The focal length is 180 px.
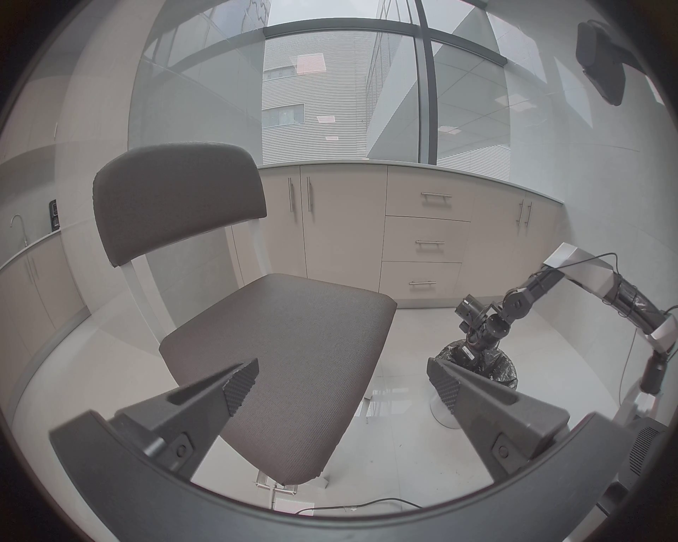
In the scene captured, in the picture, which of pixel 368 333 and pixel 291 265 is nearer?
pixel 368 333

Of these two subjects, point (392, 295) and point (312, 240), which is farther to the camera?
point (392, 295)

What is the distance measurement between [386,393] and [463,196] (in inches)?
36.22

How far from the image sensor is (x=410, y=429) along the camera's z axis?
46.1cm

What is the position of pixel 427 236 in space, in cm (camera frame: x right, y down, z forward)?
(42.7, -17.1, 82.2)

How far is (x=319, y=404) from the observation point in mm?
183

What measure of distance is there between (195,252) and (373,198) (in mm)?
789

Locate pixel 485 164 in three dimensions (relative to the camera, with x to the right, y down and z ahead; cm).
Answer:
(111.2, -81.4, 103.2)

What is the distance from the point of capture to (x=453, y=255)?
2.807 ft

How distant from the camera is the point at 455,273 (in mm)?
900

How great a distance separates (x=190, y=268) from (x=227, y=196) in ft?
1.457

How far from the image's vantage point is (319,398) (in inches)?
7.47

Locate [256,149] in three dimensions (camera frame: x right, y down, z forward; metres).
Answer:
(-0.563, -0.837, 1.039)

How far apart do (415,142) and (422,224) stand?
77.8cm

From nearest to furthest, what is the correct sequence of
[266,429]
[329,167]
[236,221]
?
[266,429] → [236,221] → [329,167]

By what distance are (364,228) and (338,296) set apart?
507mm

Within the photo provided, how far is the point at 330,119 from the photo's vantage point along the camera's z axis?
1031mm

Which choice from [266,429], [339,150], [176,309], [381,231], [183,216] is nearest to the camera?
[266,429]

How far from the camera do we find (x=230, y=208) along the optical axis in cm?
37.2

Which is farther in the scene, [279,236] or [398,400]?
[279,236]

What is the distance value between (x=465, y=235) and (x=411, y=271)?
338 mm

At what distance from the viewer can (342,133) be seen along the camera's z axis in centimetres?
107.5

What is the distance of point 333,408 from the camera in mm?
181
